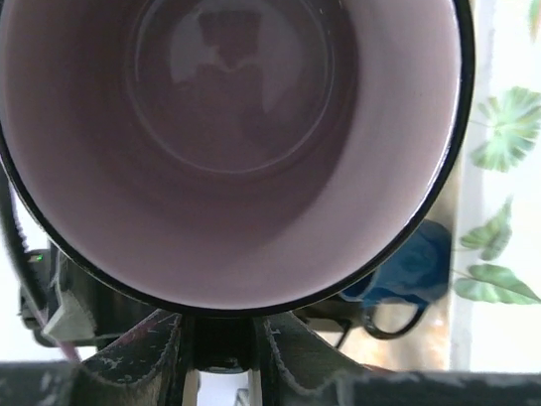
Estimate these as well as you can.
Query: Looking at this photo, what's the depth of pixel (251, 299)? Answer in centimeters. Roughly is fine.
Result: 10 centimeters.
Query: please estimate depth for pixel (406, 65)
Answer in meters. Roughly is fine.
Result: 0.10 meters.
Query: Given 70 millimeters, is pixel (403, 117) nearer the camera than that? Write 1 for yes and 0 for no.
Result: 0
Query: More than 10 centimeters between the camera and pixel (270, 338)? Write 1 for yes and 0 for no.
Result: 0
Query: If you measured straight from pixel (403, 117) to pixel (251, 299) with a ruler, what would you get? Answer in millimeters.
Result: 56 millimeters.
